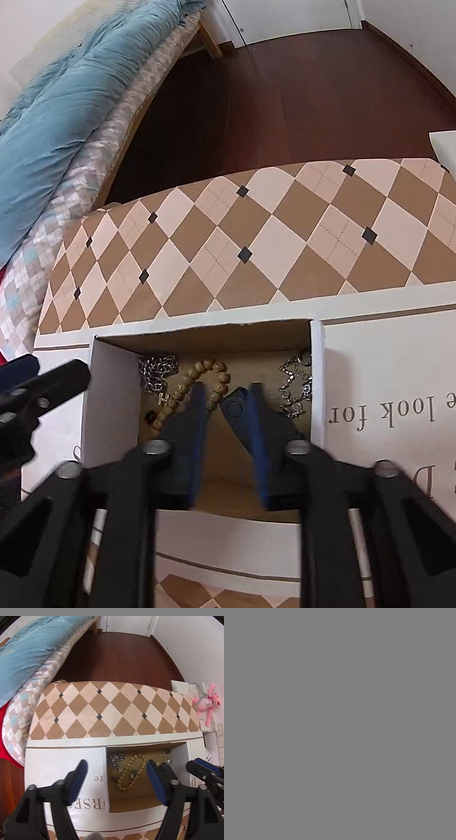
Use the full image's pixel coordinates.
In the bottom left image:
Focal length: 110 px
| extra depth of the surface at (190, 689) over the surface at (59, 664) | 9.7 inches. |
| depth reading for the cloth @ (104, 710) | 11.0 inches. |
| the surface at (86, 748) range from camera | 9.6 inches. |
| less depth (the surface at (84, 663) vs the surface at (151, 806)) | The surface at (151, 806). |
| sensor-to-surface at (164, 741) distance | 10.3 inches. |
